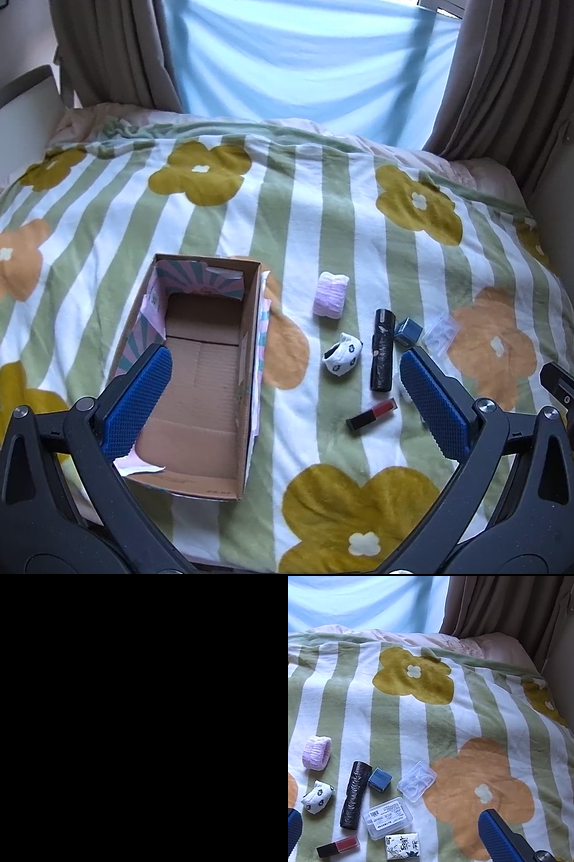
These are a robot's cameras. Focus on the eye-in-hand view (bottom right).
**Range to the black roll located at <355, 794>?**
37.8 cm

**What depth does the camera see the point at <389, 719> at?**
51.4 cm

**Tell me how far into the scene the small blue box located at <379, 779> sits, measured from the camera.**
40.2 cm

**Find the distance between the tissue pack located at <402, 846> and the camera.**
32.2 cm

**For the log: distance between the lilac cloth roll located at <317, 754> and the tissue pack located at <402, 846>?**
26.4 cm

**Tell me whether the balled white sock located at <317, 795> is closer to the camera than the flowered blanket located at <423, 730>. (yes/no)**
Yes

**Based on this photo, what's the distance between the small blue box located at <379, 779> and the black roll located at <355, 794>?**
5.8 cm

